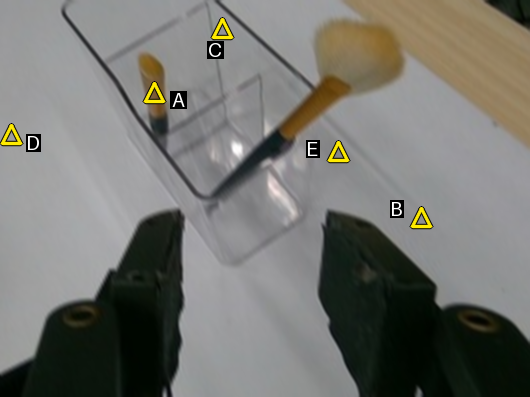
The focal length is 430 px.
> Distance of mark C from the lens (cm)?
20.7cm
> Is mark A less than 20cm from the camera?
yes
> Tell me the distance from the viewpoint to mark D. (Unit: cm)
29.7cm
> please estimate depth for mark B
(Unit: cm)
26.0cm
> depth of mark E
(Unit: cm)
28.2cm
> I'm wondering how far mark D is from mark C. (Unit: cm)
19.2cm
